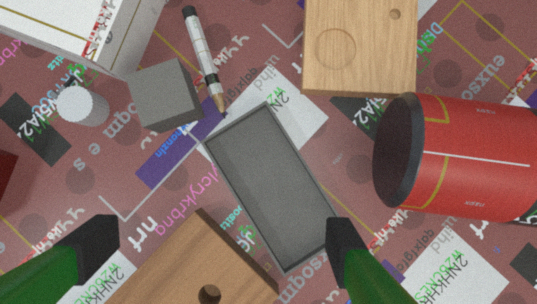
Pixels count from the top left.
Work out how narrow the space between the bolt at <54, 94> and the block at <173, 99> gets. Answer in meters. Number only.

0.050

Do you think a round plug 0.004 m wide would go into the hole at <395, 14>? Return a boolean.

true

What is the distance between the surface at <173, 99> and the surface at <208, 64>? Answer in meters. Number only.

0.045

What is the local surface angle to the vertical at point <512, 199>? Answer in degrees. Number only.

53

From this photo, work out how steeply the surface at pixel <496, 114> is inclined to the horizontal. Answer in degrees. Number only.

40

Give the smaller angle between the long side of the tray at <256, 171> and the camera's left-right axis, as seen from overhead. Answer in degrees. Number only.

58

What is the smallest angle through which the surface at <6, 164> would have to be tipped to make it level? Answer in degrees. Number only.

90

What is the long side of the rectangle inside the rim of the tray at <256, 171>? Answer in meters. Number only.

0.109

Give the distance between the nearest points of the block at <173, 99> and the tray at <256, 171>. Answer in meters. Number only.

0.016

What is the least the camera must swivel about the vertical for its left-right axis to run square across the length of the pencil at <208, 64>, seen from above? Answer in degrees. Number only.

19

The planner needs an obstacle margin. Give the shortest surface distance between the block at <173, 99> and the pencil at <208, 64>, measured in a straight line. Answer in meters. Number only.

0.009

